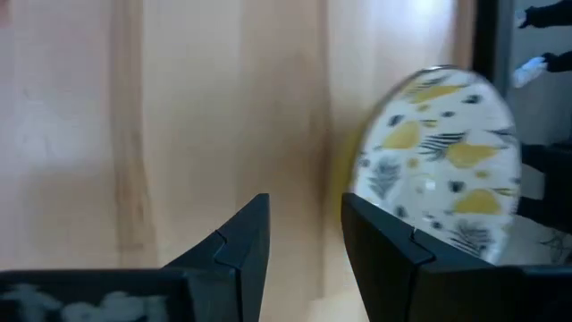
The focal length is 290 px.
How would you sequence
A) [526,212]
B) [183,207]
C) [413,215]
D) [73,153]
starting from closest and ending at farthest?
[73,153] → [183,207] → [413,215] → [526,212]

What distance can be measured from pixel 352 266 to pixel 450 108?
11.5cm

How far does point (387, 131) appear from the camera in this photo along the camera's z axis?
0.173m

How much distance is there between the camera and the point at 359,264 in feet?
0.292

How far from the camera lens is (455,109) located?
0.525ft

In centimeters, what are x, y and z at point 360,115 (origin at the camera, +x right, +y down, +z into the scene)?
(4.8, -2.8, 18.1)

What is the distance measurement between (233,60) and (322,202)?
0.093m

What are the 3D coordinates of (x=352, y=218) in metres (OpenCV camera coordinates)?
(0.022, 0.018, 0.093)

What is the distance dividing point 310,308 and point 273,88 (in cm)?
13.1

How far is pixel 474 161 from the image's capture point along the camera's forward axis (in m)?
0.175

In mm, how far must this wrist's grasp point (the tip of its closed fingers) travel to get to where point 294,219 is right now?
59

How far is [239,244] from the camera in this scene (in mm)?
67

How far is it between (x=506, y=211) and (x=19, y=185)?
239 mm

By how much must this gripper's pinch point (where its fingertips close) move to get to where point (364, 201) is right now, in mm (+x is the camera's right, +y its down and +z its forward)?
(16, -5, -11)

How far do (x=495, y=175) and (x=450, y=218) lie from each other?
0.036 metres

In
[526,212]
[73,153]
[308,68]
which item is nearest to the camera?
[73,153]

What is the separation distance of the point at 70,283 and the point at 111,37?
0.395ft

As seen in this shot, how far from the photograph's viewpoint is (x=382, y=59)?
0.186 m

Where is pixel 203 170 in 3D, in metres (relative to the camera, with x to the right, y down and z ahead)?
(-0.039, 0.005, 0.142)

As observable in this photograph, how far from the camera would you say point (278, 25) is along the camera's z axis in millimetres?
153

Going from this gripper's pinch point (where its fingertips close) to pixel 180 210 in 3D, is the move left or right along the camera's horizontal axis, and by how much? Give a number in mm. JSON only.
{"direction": "left", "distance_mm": 60}

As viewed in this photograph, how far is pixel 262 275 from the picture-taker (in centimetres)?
8.7

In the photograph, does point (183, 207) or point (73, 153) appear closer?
point (73, 153)

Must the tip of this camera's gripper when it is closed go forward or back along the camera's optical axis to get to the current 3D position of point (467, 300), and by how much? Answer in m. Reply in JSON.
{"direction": "back", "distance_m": 0.062}

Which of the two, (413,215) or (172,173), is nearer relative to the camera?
(172,173)

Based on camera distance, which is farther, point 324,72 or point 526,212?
point 526,212

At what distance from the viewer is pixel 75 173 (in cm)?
11.9
